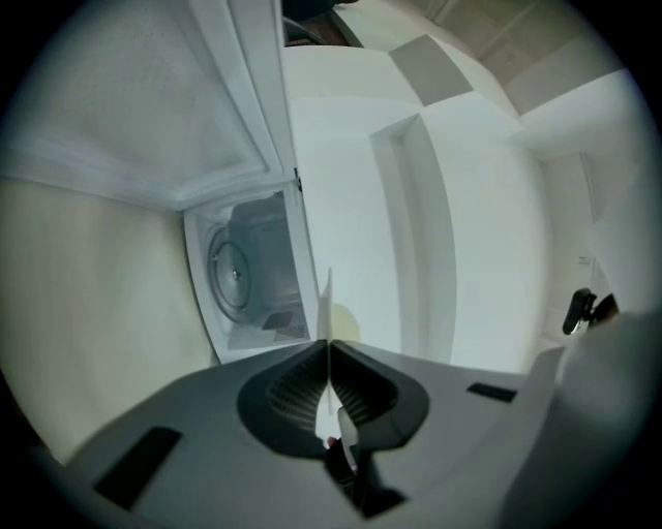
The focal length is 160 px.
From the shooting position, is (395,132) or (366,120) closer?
(366,120)

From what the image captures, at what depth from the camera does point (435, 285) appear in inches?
22.03

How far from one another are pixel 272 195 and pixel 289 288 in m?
0.319

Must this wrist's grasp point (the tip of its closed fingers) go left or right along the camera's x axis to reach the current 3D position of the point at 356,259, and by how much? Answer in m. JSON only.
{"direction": "right", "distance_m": 0.086}

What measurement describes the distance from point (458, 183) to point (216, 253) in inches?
30.09

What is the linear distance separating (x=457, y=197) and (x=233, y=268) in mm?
733

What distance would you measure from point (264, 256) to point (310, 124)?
49.1 cm

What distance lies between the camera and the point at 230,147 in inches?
5.22

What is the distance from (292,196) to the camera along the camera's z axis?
24.8cm

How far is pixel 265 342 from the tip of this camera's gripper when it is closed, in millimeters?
228

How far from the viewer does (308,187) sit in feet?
1.718

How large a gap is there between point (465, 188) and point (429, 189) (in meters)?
0.139

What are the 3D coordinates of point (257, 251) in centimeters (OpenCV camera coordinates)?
(-23.7, -3.9, 47.5)

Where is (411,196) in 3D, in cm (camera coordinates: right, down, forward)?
(33.3, -27.7, 57.7)

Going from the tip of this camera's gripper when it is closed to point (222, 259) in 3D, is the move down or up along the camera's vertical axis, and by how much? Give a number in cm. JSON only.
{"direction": "up", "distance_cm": 6.2}

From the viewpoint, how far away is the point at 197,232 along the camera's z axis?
0.241m

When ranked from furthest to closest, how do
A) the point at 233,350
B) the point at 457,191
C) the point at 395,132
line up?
the point at 395,132 > the point at 457,191 > the point at 233,350

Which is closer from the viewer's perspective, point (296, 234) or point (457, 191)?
point (296, 234)

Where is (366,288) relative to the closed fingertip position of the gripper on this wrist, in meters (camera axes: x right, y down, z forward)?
(0.129, 0.043, 0.471)

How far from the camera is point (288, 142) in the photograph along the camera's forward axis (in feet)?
0.462

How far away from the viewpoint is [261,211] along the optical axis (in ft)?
1.350

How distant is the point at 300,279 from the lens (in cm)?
25.9

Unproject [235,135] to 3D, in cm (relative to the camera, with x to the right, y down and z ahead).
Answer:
(-9.7, -13.0, 11.7)

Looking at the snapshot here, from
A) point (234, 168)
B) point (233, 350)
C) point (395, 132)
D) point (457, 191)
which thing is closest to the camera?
point (234, 168)

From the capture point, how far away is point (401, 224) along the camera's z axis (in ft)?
1.905

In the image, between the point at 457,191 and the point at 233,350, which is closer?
the point at 233,350

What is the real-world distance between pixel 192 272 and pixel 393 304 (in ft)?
2.138
